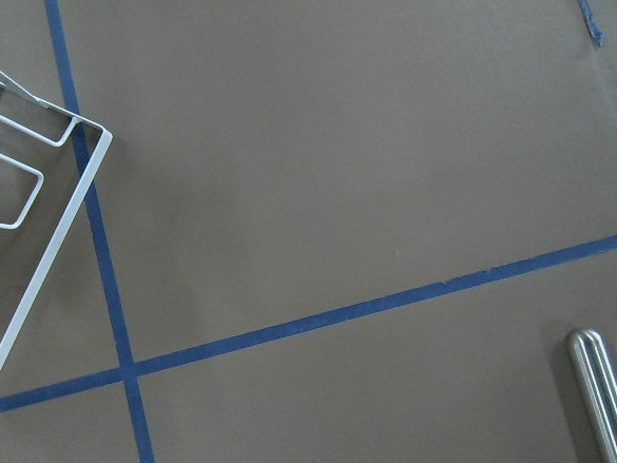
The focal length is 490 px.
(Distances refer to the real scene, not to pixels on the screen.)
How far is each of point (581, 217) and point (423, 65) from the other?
0.165 metres

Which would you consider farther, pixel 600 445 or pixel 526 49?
pixel 526 49

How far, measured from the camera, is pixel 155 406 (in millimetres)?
343

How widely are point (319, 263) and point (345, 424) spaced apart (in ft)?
0.377

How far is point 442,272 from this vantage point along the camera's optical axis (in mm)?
358

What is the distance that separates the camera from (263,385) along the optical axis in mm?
346

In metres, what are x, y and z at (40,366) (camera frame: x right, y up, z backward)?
(-0.190, -0.096, -0.347)

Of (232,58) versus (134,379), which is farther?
(232,58)

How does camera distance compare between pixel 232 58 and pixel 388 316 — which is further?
pixel 232 58

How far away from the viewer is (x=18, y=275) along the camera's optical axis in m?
0.356

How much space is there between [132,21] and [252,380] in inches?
11.35

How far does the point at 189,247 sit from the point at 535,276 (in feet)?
0.833

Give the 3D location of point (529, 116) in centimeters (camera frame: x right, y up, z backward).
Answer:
(16.9, 8.8, -37.5)

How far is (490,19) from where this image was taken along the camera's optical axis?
0.386m

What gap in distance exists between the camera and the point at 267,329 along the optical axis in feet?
1.153

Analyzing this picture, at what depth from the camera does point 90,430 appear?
341mm

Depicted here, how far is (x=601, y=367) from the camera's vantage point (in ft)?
1.113

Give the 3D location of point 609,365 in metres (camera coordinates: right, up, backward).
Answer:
(0.210, -0.094, -0.340)

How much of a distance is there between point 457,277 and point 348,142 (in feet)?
0.421

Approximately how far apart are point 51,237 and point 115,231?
0.047m

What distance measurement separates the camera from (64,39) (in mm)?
382
